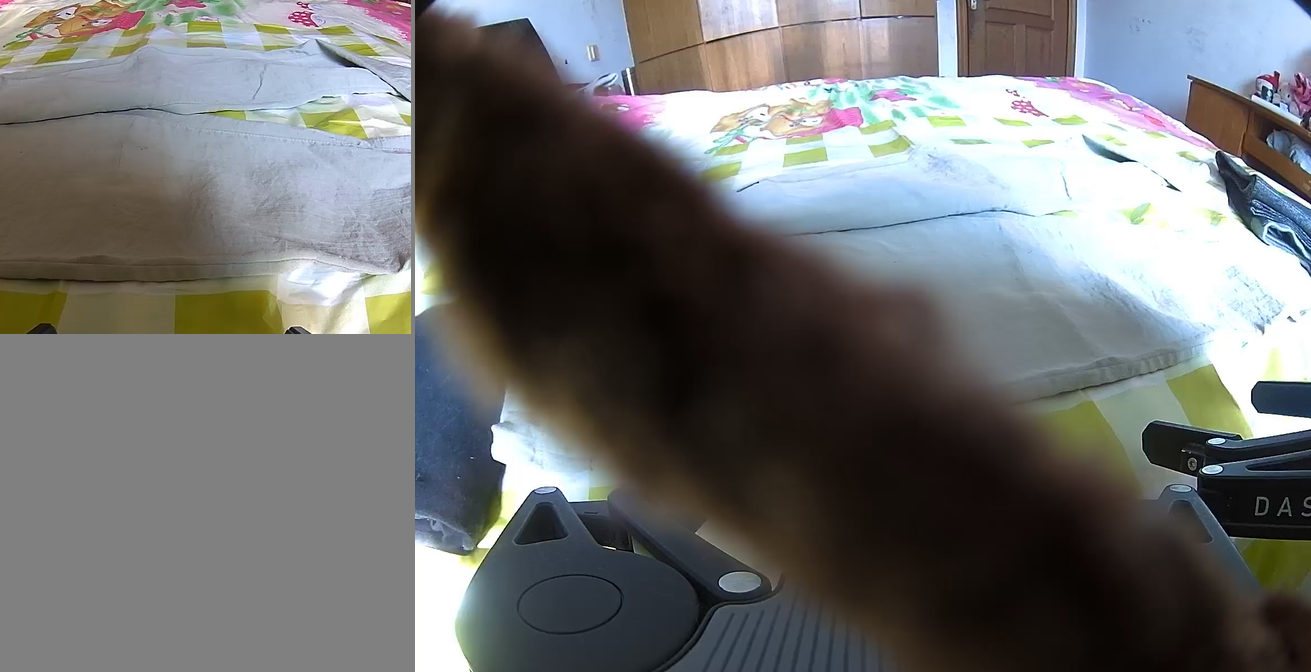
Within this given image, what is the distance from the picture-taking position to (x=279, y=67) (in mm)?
405

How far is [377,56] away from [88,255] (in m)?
0.490

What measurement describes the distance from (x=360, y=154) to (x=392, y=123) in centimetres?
8.3

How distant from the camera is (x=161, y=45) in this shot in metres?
0.483

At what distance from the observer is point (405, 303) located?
17.3 centimetres

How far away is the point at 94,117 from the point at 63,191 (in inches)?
3.92

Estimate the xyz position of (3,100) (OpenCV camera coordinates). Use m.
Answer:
(-0.196, -0.074, 0.336)

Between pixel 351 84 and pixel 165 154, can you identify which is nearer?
pixel 165 154

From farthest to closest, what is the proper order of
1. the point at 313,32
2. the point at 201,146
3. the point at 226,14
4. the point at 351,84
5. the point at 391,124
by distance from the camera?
the point at 226,14 → the point at 313,32 → the point at 351,84 → the point at 391,124 → the point at 201,146

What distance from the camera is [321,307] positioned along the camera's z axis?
172 mm

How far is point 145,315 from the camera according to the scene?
0.165 meters

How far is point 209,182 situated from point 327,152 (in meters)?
0.106

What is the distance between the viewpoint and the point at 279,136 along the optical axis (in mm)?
315

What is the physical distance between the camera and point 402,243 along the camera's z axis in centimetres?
20.1

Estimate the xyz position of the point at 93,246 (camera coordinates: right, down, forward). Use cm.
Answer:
(-6.0, 4.2, 19.6)

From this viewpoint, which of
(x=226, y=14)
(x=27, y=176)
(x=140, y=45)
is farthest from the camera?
(x=226, y=14)

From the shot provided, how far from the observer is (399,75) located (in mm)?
410

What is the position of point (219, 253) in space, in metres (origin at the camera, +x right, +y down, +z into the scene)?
(0.008, 0.045, 0.194)

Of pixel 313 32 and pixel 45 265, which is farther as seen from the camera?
pixel 313 32

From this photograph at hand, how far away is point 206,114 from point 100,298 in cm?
20.4

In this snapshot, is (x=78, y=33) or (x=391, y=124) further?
(x=78, y=33)

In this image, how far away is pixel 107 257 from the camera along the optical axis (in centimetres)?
18.6

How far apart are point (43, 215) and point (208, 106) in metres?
0.180
